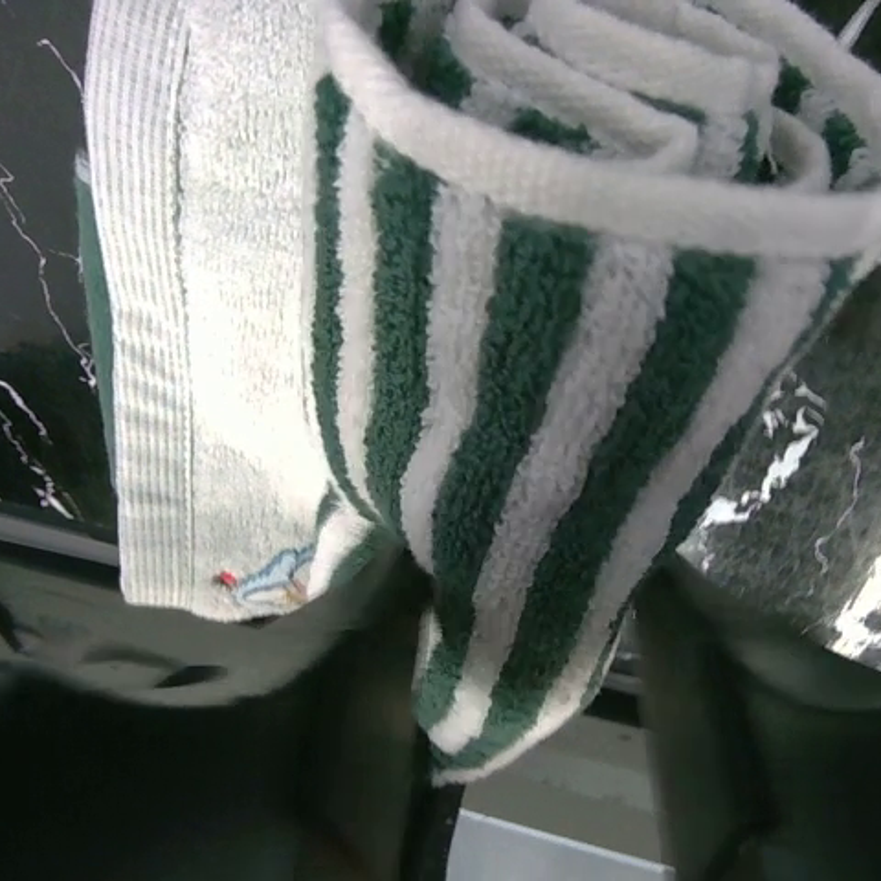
Distance of the towel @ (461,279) from the gripper fingertips, in centimetres? Around 8 cm to the towel.
